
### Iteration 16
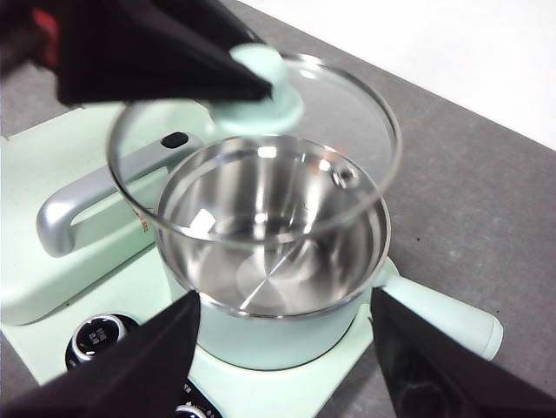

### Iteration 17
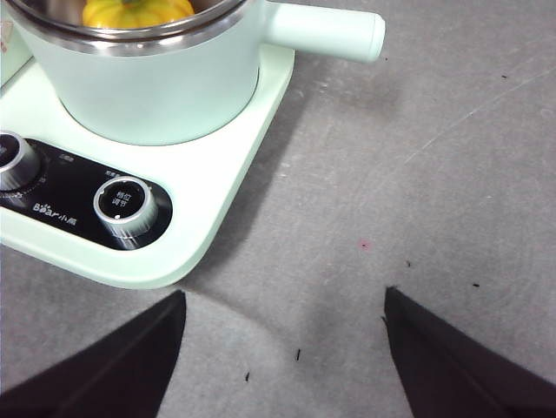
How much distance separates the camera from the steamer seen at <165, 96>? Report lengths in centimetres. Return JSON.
{"value_cm": 23.8}
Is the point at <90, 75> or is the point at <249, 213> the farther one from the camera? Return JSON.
{"value": "point at <249, 213>"}
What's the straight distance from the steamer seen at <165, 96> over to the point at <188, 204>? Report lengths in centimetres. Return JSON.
{"value_cm": 6.9}
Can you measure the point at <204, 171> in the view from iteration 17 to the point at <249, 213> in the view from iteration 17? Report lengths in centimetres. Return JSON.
{"value_cm": 6.4}
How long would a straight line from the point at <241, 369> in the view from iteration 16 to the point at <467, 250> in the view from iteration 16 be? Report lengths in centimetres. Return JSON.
{"value_cm": 28.9}
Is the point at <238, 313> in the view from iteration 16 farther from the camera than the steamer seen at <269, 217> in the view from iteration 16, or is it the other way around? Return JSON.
{"value": "steamer seen at <269, 217> in the view from iteration 16"}
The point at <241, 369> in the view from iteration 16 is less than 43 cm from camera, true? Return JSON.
{"value": true}
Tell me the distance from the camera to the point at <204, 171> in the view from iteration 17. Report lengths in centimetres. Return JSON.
{"value_cm": 27.1}
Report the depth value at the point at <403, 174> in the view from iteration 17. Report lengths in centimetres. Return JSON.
{"value_cm": 35.1}
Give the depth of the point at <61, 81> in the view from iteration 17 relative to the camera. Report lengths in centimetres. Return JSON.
{"value_cm": 24.1}
